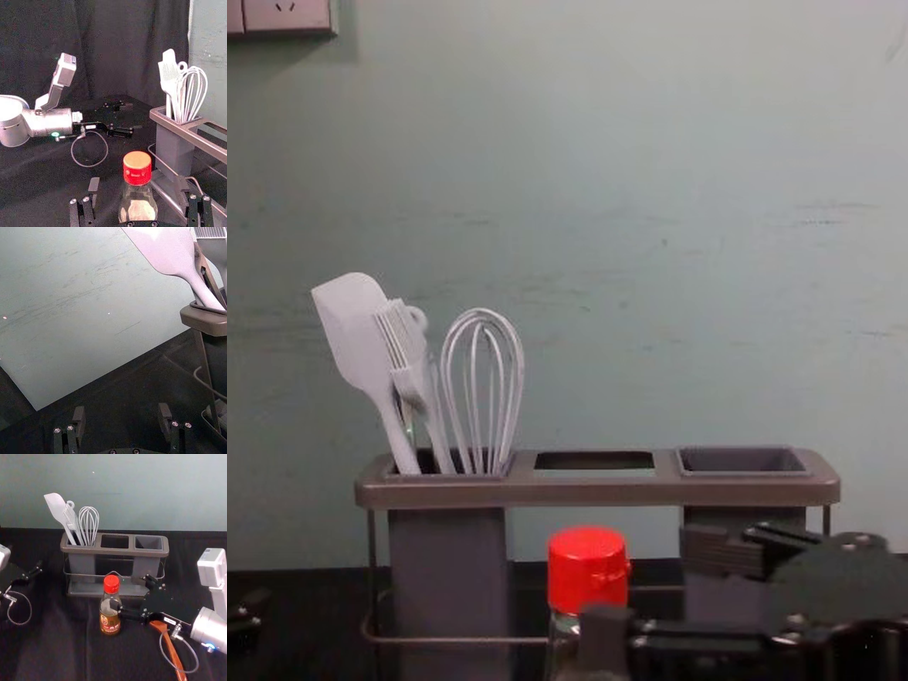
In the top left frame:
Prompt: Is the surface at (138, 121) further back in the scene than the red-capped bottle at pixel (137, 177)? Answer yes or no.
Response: yes

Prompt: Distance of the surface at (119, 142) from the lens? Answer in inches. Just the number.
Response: 20.9

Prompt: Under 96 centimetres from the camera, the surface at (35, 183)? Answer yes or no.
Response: yes

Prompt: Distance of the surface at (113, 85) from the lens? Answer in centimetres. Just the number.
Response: 88.9

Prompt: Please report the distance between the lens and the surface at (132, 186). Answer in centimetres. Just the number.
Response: 19.0

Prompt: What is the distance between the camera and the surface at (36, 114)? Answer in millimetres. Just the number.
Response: 370

